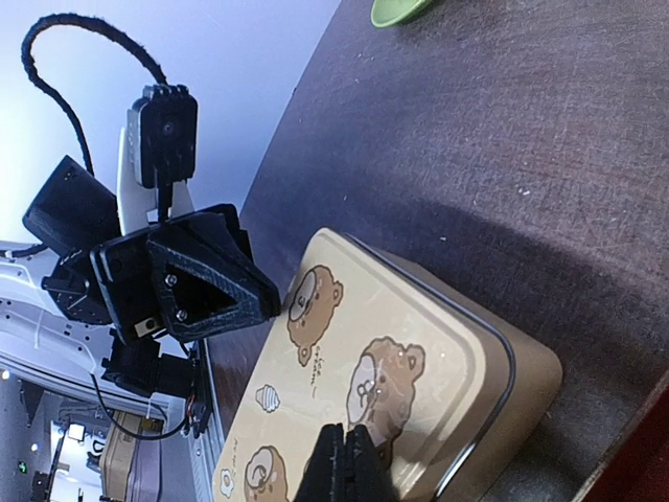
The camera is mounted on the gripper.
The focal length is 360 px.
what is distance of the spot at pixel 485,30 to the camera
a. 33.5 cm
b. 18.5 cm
b. 18.5 cm

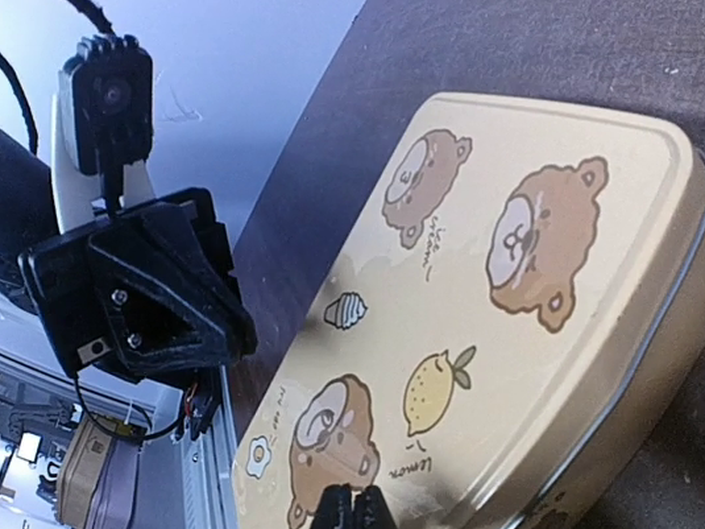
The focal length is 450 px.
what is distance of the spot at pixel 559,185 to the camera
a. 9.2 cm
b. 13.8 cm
a. 9.2 cm

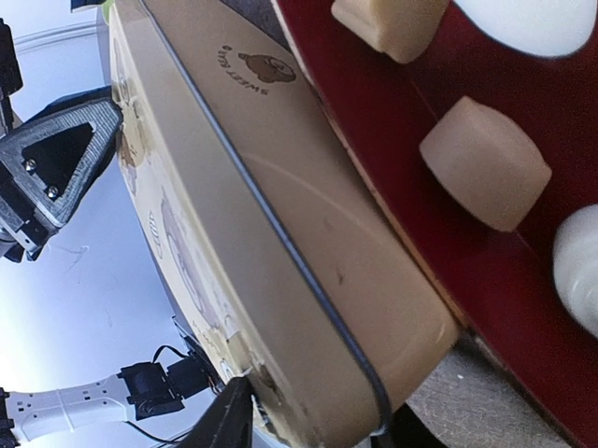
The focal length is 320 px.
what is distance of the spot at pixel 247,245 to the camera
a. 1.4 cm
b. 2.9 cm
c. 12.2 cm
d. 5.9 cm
d. 5.9 cm

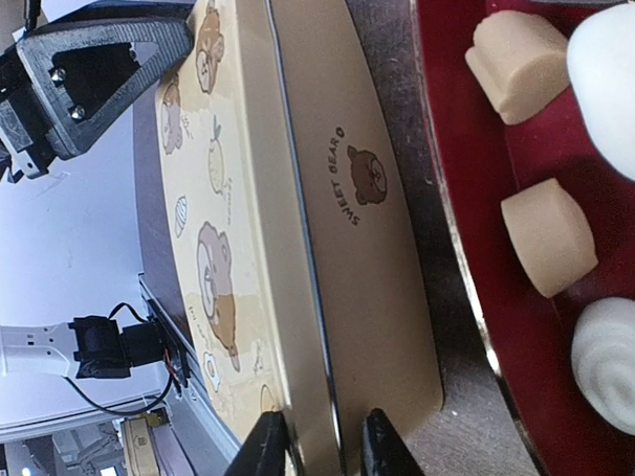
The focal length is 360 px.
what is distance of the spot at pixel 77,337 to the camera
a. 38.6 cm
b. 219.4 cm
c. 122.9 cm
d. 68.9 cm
a. 38.6 cm

